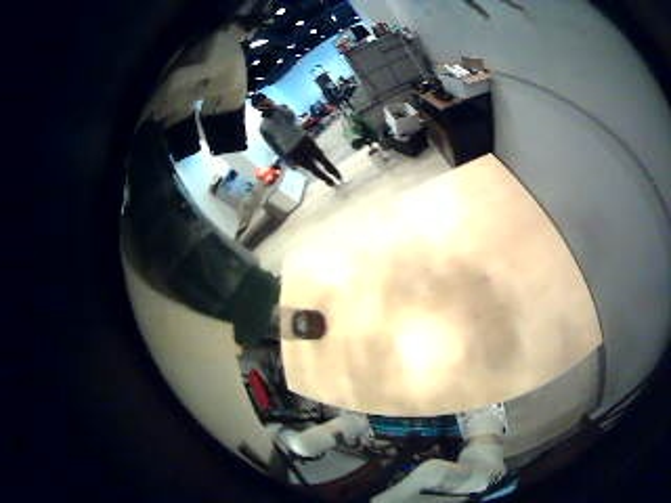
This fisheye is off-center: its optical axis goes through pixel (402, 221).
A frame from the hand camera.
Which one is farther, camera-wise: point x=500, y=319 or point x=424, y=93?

point x=424, y=93

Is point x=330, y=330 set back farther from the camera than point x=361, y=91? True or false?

false

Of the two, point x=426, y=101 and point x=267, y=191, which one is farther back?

point x=267, y=191

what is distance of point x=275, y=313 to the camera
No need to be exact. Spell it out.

thirty-five centimetres

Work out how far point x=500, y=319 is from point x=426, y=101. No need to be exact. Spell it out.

one hundred fifty-two centimetres

